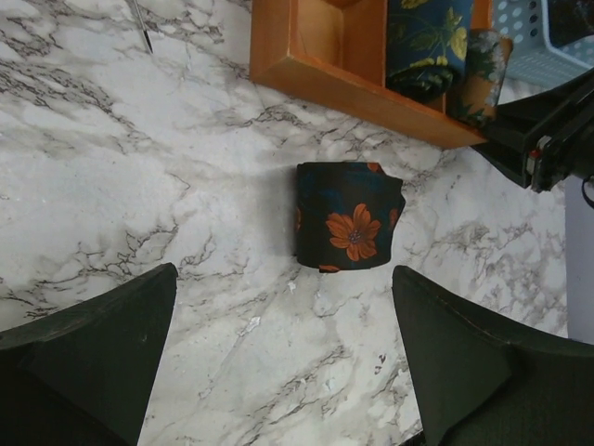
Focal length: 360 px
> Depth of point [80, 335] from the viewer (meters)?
That's 0.084 meters.
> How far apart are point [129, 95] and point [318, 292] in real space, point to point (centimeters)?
My estimate is 19.4 centimeters.
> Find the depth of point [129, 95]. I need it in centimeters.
21.0 centimeters from the camera.
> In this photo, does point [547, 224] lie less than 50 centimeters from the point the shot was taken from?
Nope.
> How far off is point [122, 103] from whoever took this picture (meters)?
0.208 meters, roughly.
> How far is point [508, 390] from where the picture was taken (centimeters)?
6.7 centimeters, roughly.
